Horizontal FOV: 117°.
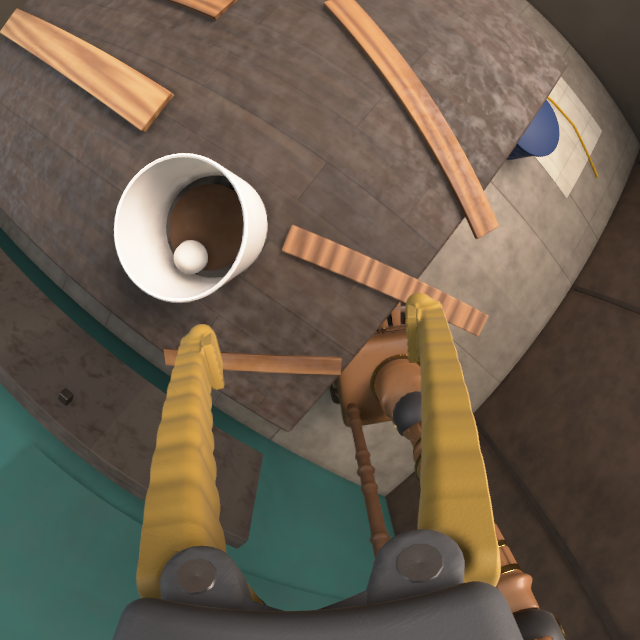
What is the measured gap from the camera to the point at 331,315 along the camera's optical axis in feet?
2.89

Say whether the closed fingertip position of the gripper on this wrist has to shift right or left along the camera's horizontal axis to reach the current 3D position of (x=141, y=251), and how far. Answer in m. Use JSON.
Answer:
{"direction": "left", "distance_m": 0.414}

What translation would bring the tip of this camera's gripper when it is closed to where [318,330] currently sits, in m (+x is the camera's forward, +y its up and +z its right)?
(0.659, -0.020, 0.002)

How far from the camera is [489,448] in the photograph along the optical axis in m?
1.68

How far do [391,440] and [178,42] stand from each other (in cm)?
238.1

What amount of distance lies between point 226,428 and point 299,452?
0.55 metres

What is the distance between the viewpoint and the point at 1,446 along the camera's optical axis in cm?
68.7

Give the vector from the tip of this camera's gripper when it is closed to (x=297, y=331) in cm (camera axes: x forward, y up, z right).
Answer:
(65.8, -2.3, -5.8)

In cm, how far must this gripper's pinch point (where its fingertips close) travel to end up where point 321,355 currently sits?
68.8

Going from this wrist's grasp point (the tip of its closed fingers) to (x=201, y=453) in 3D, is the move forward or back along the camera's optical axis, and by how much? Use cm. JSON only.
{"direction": "back", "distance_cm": 13.1}

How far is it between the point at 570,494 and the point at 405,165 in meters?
1.62

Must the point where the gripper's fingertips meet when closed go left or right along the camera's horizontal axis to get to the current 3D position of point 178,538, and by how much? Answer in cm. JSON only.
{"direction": "left", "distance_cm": 2.9}

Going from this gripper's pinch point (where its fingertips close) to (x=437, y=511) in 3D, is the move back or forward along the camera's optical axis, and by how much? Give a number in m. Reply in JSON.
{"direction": "back", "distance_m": 0.173}

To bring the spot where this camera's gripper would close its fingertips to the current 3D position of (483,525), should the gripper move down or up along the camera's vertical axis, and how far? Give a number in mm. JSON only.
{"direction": "down", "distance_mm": 35}

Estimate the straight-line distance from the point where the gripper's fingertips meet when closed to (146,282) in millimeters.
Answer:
529

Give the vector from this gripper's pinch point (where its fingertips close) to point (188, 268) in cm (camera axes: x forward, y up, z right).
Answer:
(50.7, 14.1, -32.7)

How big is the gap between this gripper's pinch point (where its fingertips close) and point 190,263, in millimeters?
612

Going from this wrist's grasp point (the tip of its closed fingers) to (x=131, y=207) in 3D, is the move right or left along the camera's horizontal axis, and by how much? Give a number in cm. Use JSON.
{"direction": "left", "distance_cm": 40.7}

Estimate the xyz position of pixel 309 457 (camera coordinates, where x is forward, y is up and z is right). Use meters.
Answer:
(2.054, -0.963, -0.074)

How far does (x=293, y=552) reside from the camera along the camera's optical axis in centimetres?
127.7
